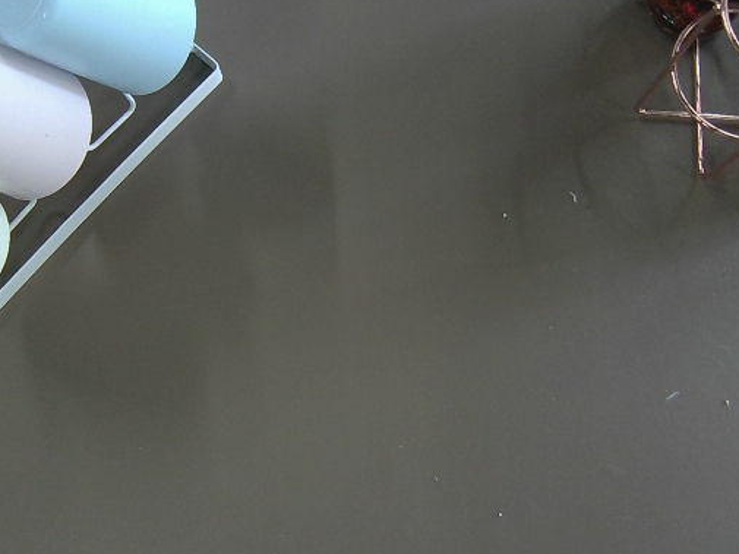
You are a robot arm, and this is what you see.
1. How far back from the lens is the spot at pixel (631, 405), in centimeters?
41.5 cm
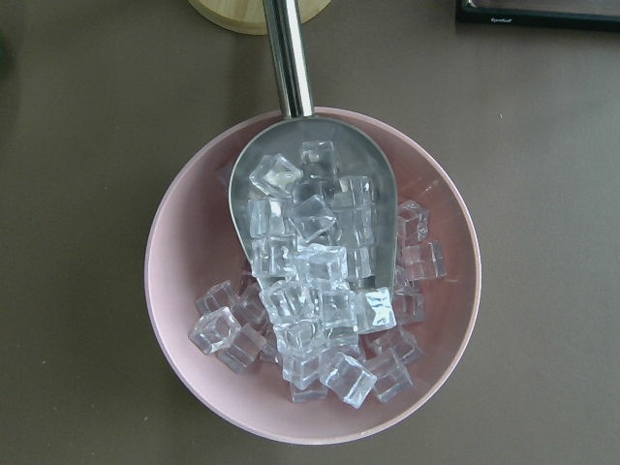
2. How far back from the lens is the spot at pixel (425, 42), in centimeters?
35.9 cm
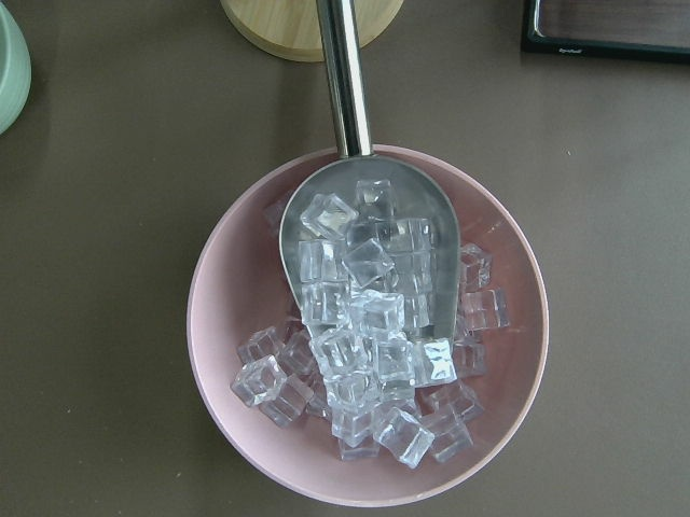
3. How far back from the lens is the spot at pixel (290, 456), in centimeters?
29.8 cm
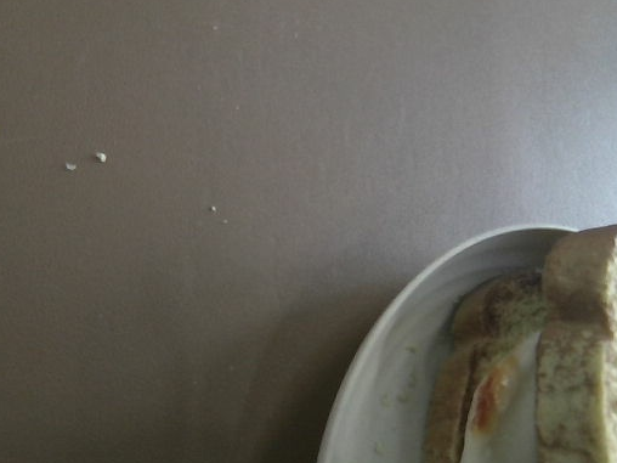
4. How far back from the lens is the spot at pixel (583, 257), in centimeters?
16.2 cm
